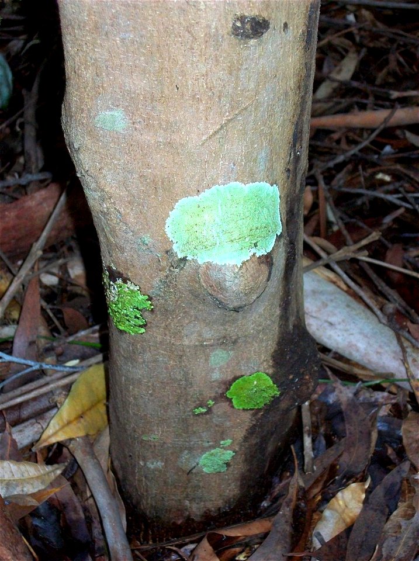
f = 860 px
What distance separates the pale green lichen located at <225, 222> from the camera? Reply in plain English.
44.2 centimeters, roughly.
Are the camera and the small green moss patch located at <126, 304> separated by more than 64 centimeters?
No.
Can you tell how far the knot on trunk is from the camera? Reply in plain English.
Roughly 45.3 centimeters.
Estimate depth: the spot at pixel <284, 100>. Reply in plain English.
Depth: 44.6 centimeters.
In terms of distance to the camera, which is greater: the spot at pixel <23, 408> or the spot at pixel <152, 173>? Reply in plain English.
My answer is the spot at pixel <23, 408>.
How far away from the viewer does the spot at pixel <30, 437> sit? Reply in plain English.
I'd say 65.5 centimeters.
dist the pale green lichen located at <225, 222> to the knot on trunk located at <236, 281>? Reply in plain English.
About 3.3 centimeters.
